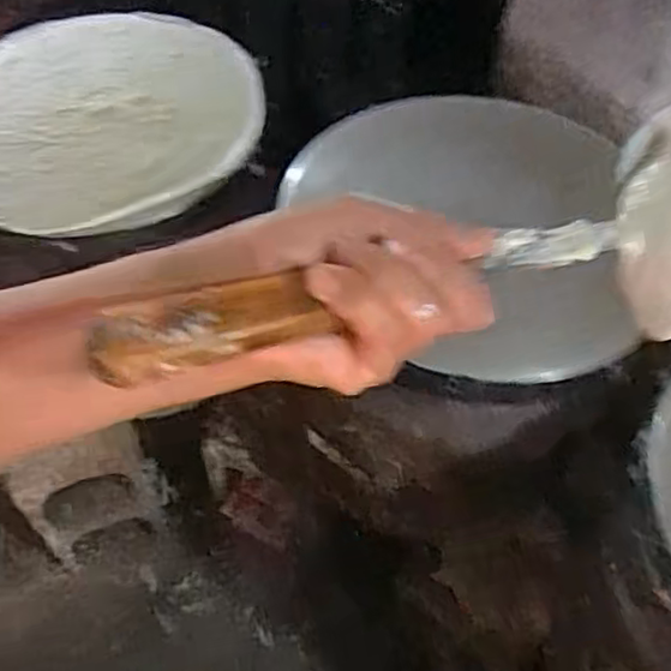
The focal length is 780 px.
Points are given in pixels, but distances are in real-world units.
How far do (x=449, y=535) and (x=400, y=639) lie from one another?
339 millimetres

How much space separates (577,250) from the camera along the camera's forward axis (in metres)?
0.370

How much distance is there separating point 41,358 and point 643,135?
1.046 feet

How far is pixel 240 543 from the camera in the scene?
148.8cm

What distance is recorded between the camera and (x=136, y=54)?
3.028 feet

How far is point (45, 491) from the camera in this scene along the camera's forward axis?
44.95 inches

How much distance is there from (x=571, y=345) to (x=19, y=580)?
119.5 centimetres

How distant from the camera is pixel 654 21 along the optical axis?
85.1 centimetres

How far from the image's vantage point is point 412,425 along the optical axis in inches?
31.35

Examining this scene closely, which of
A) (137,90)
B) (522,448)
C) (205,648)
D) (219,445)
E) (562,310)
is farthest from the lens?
(205,648)

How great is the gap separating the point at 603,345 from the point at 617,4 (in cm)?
42.3

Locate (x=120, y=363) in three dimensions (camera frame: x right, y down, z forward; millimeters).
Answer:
(-74, 9, 261)

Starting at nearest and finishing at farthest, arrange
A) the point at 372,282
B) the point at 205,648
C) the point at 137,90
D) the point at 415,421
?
1. the point at 372,282
2. the point at 415,421
3. the point at 137,90
4. the point at 205,648

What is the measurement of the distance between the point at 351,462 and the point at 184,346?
65.5cm

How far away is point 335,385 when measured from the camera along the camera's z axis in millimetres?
320

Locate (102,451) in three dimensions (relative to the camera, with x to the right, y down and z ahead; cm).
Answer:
(-34.4, 17.2, 113.1)

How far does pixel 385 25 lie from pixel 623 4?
1.863 ft

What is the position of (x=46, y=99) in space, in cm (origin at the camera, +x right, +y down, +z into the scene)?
(-33.9, -27.6, 87.8)

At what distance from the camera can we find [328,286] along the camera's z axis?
0.296 m

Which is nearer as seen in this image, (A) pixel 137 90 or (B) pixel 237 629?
(A) pixel 137 90

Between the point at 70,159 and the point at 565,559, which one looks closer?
the point at 70,159

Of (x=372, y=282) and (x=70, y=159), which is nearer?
(x=372, y=282)

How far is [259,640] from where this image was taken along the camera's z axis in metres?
1.400
